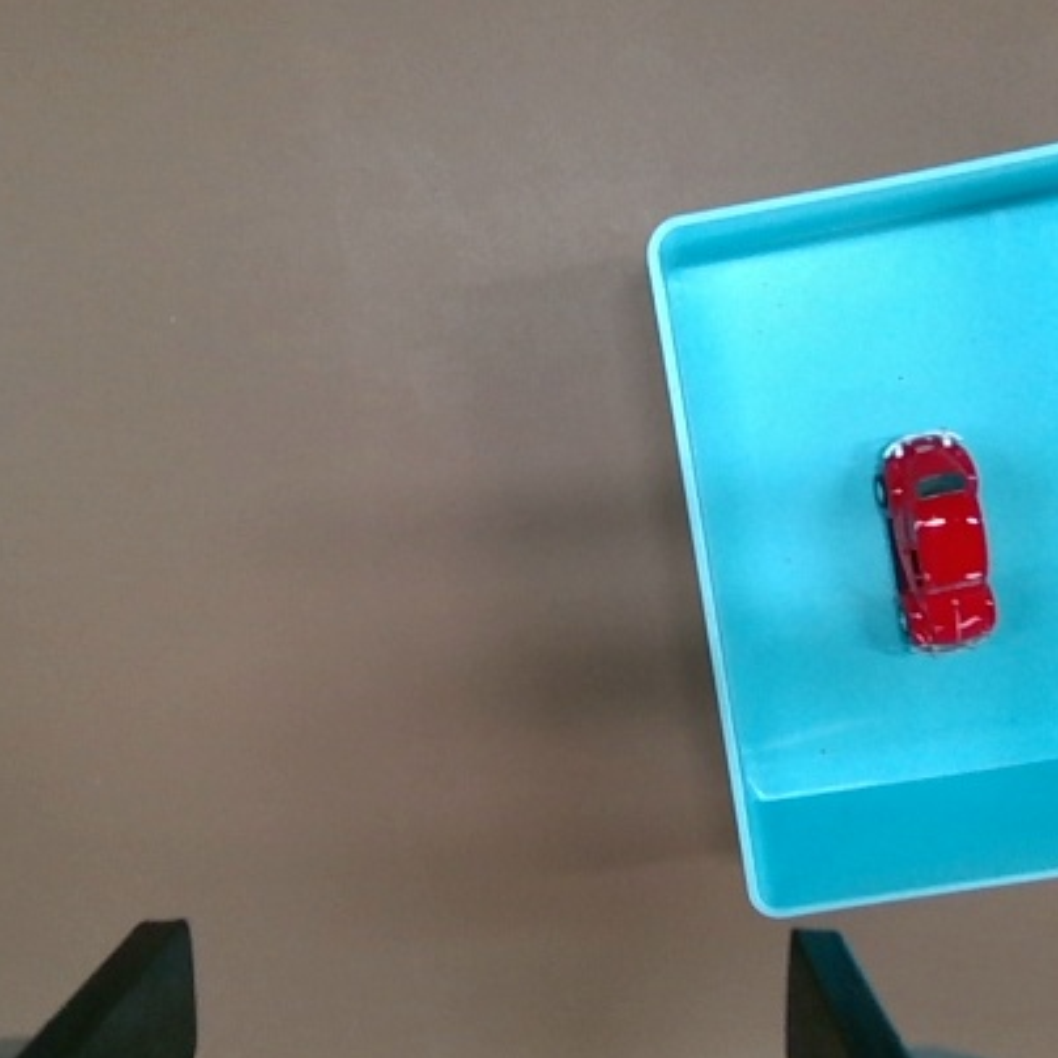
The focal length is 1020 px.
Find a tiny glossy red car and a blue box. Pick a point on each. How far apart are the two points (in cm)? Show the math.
Tiny glossy red car: at (930, 477), depth ≈ 49.3 cm
Blue box: at (1051, 305), depth ≈ 49.9 cm
Offset in the image plane ≈ 10.7 cm
Depth offset = 49.9 - 49.3 = 0.6 cm
Distance = √(offset in the image plane² + depth offset²) = √(10.7² + 0.6²) = 10.7 cm
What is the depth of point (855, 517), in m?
0.53
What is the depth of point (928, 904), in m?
0.58
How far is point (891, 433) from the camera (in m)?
0.52
